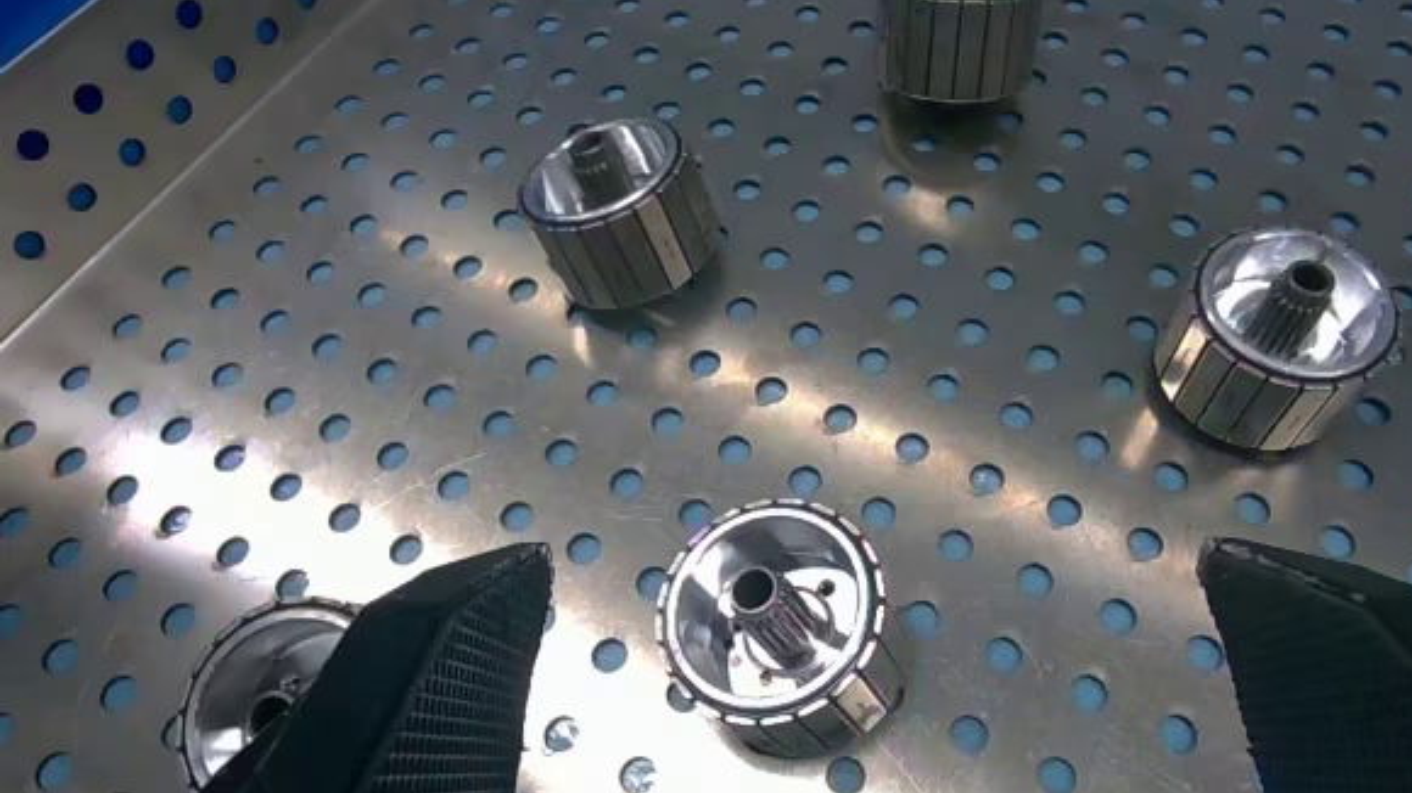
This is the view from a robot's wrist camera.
width across the metal roller at 1279,332 ... 1.3 inches
which farther the metal roller at 1279,332 vs the small shiny silver roller at 955,20 ... the small shiny silver roller
